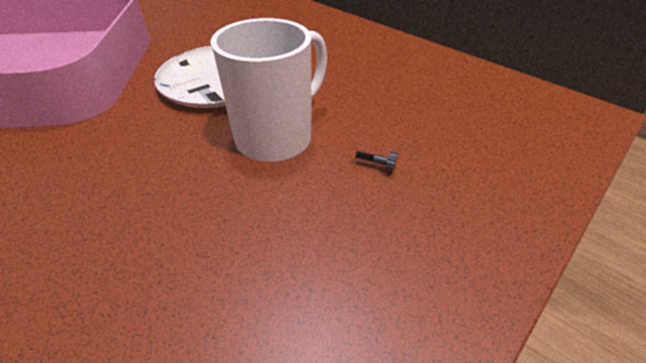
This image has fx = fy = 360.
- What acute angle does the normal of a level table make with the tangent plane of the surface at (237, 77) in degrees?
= 1
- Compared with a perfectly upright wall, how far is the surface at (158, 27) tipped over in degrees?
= 90
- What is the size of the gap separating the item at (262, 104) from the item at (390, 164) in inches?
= 2.0
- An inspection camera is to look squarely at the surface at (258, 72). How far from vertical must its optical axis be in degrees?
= 89
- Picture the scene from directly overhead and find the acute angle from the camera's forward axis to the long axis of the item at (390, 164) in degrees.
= 70
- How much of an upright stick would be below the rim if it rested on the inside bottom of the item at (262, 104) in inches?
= 3.9
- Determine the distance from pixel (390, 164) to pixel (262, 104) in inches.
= 4.7
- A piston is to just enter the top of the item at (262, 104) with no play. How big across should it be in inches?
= 2.9
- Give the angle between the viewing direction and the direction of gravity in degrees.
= 45
